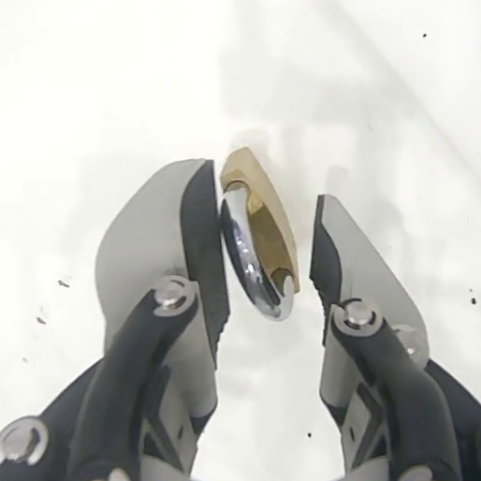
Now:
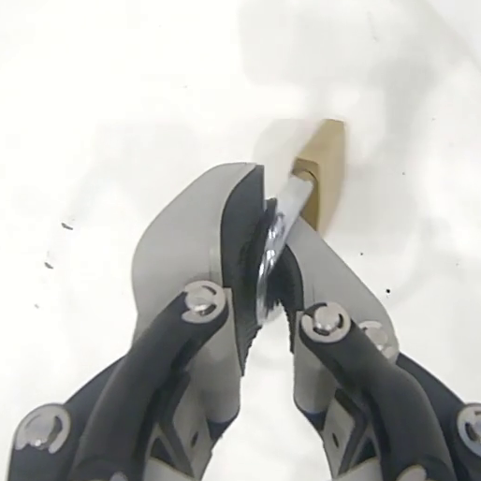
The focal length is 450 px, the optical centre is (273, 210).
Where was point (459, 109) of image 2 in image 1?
[442, 192]
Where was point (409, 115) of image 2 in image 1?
[397, 195]
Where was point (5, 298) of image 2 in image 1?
out of view
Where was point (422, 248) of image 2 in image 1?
hidden
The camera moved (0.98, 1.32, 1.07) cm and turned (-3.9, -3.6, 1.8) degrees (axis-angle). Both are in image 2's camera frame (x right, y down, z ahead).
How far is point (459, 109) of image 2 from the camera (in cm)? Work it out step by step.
Match in image 1: (442, 192)
Lens distortion: small
Corrected for the turn = (442, 192) rotated by (3.9, 3.6, -1.8) degrees = (475, 154)
Disparity in y = 154 - 109 = 45 px
Pixels from centre = 154 - 210 = -56 px
Depth = (focal length · move down - pixels from centre · move ahead) / disparity = (450 · 1.32 - (-56) · 1.07) / 45 = (594 - (-59.92)) / 45 = 653.92 / 45 = 14.5 cm
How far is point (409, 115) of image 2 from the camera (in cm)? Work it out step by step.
Match in image 1: (397, 195)
Lens distortion: small
Corrected for the turn = (397, 195) rotated by (3.9, 3.6, -1.8) degrees = (428, 159)
Disparity in y = 159 - 115 = 44 px
Pixels from centre = 159 - 210 = -51 px
Depth = (focal length · move down - pixels from centre · move ahead) / disparity = (450 · 1.32 - (-51) · 1.07) / 44 = (594 - (-54.57)) / 44 = 648.57 / 44 = 14.7 cm
